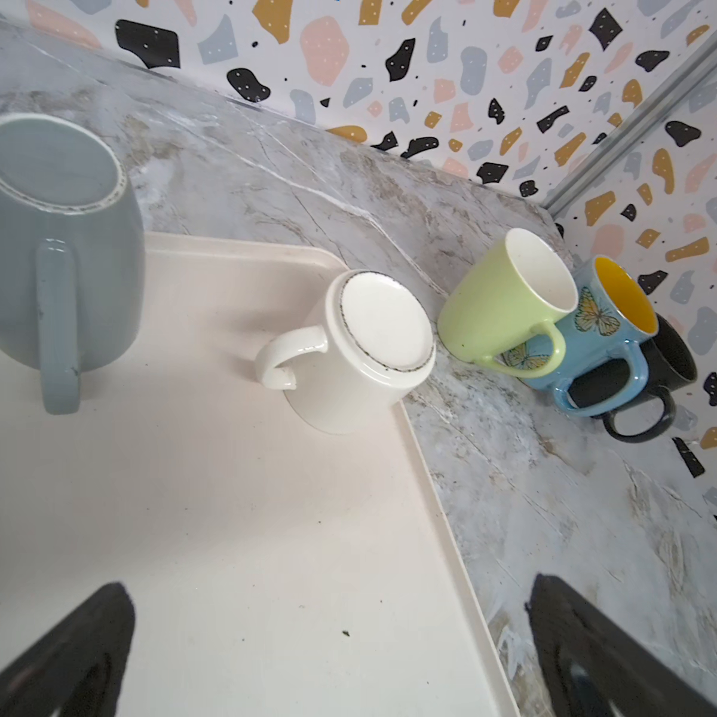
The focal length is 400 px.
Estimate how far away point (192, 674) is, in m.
0.196
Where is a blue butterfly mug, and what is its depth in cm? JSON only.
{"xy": [610, 324], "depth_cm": 34.9}
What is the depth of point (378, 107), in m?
0.494
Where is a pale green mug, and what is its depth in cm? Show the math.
Position in the image: (514, 294)
Endpoints: (467, 275), (565, 346)
Size in pixels = sqrt((565 - 467)^2 + (346 - 275)^2) = 121 px
True size: about 9.7 cm
Distance = focal length * true size / size in pixels = 400 * 9.7 / 121 = 32.1 cm
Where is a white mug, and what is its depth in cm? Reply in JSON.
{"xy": [347, 364], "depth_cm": 23.1}
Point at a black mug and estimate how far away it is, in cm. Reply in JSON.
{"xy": [670, 359], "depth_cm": 42.6}
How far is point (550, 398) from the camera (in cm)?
44.2
